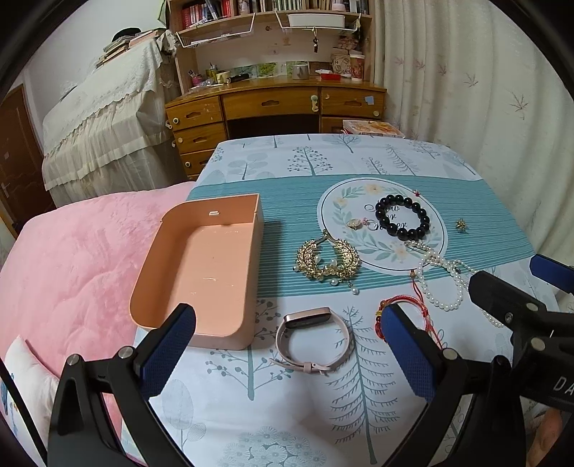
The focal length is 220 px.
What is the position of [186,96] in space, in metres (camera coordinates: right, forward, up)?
(-0.578, 0.972, 0.852)

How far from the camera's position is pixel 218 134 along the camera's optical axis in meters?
1.077

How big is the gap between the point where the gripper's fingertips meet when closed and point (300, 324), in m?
0.081

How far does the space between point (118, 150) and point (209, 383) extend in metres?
1.443

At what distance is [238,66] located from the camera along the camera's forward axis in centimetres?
115.9

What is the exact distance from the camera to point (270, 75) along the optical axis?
1223 millimetres

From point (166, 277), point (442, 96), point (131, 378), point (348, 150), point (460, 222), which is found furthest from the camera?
point (442, 96)

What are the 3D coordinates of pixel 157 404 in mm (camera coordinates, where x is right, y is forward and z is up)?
(-131, 151, -163)

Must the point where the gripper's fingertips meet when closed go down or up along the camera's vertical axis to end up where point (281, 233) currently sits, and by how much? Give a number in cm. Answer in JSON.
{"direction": "up", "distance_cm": 4.9}

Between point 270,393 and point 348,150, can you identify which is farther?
point 348,150

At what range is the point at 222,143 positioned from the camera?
52.6cm

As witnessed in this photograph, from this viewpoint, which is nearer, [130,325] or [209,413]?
[209,413]

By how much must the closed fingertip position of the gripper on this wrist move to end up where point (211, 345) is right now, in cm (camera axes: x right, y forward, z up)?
(-6.9, 5.3, -6.0)

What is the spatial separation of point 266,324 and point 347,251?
12.8 centimetres

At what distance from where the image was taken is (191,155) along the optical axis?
45.83 inches

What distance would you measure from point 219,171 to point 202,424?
0.423 metres

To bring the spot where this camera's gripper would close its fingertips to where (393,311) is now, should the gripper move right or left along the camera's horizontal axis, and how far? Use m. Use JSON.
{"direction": "right", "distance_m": 0.054}

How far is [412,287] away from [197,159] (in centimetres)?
130.8

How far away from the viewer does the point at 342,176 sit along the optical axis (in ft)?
1.235

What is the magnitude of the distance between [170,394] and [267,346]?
0.382 feet

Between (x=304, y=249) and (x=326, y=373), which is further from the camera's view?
(x=304, y=249)

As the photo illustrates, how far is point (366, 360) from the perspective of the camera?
178mm

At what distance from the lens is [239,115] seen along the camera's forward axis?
39.19 inches

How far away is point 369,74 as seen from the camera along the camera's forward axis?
3.153ft

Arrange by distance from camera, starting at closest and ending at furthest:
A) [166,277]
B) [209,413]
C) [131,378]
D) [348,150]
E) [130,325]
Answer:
[131,378], [209,413], [166,277], [130,325], [348,150]

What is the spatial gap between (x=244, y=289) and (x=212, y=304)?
0.066m

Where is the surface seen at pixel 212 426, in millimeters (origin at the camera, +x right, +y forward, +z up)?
(-67, 141, -166)
